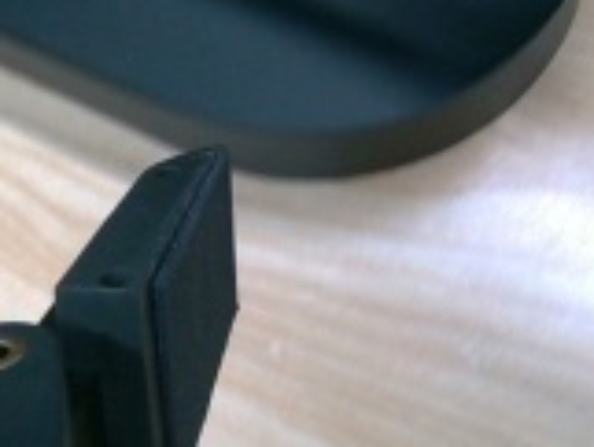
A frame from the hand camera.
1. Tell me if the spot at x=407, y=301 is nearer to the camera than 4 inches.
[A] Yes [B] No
B
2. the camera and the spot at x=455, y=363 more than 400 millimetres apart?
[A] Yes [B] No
B
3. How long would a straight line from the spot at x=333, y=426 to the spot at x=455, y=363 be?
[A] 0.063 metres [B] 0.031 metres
B
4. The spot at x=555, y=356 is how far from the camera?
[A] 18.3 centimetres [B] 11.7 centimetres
A
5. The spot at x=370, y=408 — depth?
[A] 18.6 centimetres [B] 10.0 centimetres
A
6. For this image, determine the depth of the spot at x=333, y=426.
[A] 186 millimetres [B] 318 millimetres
A
